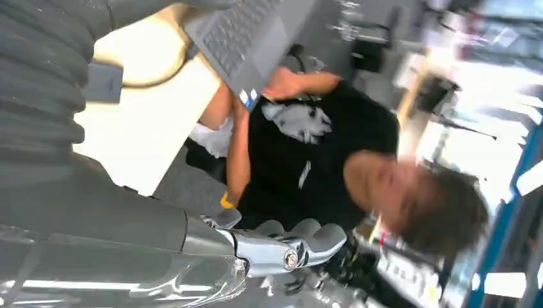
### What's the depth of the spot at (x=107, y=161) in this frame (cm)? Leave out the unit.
39.6

